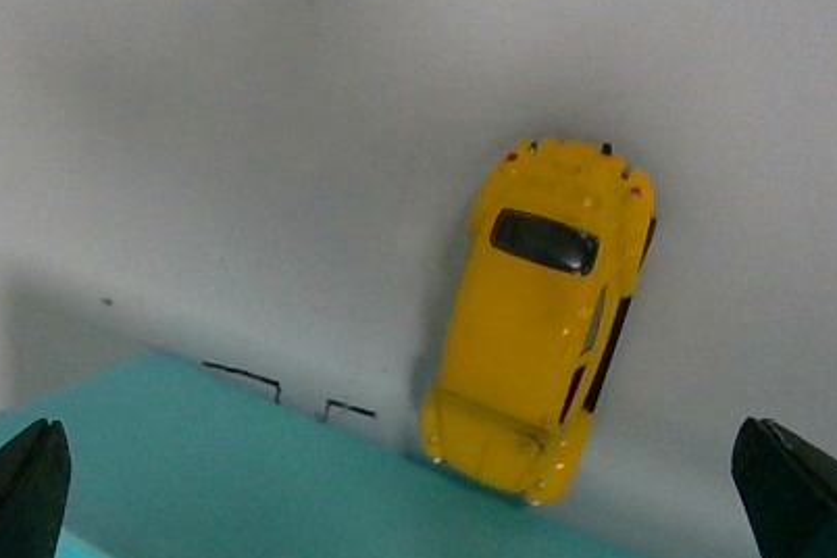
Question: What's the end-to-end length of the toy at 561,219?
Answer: 10.0 cm.

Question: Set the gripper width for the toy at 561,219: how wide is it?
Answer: 4.5 cm.

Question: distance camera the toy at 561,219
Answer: 20.8 cm.

